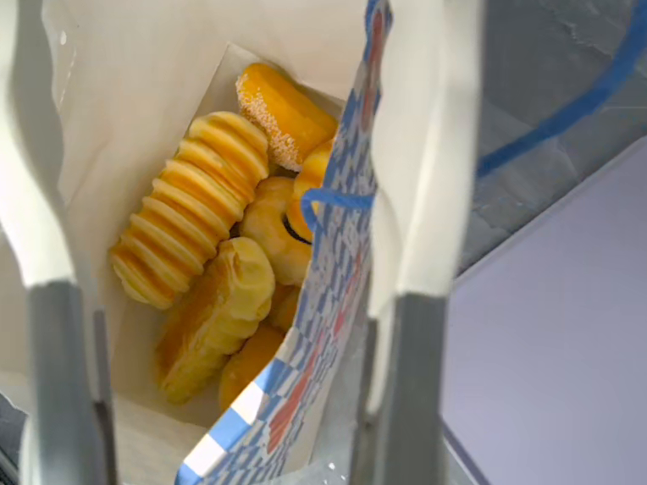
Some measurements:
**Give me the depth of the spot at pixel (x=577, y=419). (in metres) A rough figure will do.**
0.43 m

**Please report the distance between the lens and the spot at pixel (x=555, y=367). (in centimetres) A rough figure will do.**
44 cm

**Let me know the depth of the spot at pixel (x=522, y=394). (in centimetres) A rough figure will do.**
44 cm

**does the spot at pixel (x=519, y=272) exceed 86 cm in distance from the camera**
No

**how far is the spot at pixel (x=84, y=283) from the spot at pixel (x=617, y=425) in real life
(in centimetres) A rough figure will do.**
44 cm

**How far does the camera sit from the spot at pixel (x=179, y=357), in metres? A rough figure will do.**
0.40 m

